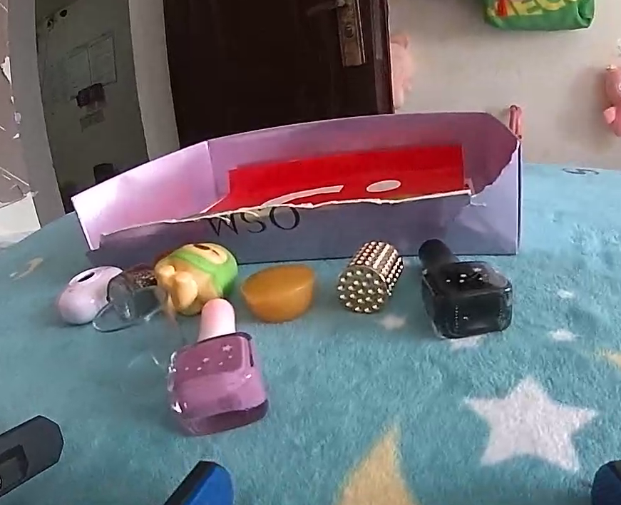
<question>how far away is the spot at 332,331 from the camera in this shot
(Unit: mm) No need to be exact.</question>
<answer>188 millimeters</answer>
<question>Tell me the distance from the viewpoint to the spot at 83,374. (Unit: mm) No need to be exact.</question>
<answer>195 millimeters</answer>
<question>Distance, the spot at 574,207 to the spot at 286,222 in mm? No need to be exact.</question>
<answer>222 millimeters</answer>
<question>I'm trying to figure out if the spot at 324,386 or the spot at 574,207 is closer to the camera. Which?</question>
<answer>the spot at 324,386</answer>
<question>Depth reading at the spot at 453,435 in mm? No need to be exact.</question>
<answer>117 millimeters</answer>
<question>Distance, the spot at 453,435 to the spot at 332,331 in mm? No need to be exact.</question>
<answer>80 millimeters</answer>
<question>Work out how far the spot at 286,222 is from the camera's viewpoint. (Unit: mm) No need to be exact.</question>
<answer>249 millimeters</answer>
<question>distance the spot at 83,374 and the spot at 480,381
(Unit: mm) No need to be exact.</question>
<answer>186 millimeters</answer>
